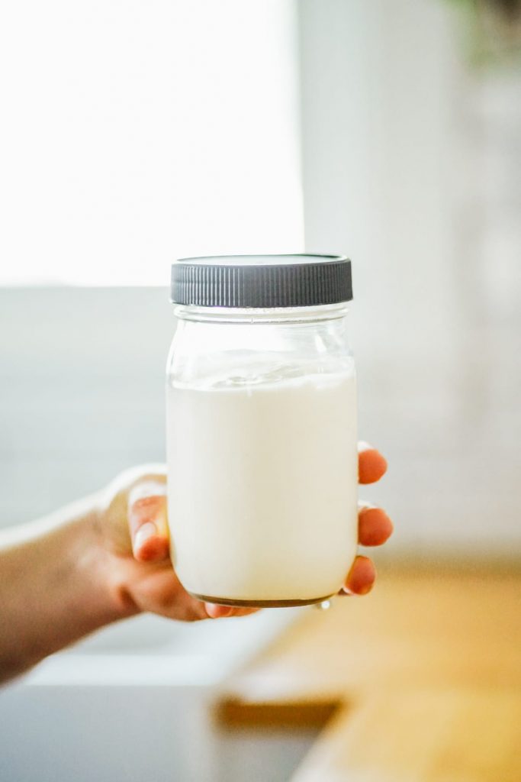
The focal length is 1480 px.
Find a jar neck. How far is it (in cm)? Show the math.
Pixel: (262, 315)
Opposite edges: (175, 315), (346, 313)
Size in the image = √((346 - 175)² + (315 - 313)²) = 171 px
Physical size ≈ 7.2 cm
Distance from the camera = focal length · physical size / size in the image = 1480 · 7.2 / 171 = 62.3 cm
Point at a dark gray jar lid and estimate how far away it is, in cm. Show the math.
Pixel: (262, 281)
Opposite edges: (171, 284), (351, 279)
Size in the image = √((351 - 171)² + (284 - 279)²) = 180 px
Physical size ≈ 7.4 cm
Distance from the camera = focal length · physical size / size in the image = 1480 · 7.4 / 180 = 60.8 cm
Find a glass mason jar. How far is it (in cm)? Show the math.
Pixel: (262, 428)
Opposite edges: (260, 257), (262, 605)
Size in the image = √((262 - 260)² + (605 - 257)²) = 348 px
Physical size ≈ 14.9 cm
Distance from the camera = focal length · physical size / size in the image = 1480 · 14.9 / 348 = 63.4 cm
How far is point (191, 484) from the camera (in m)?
0.645
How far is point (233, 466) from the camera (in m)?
0.628
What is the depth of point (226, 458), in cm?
62.8
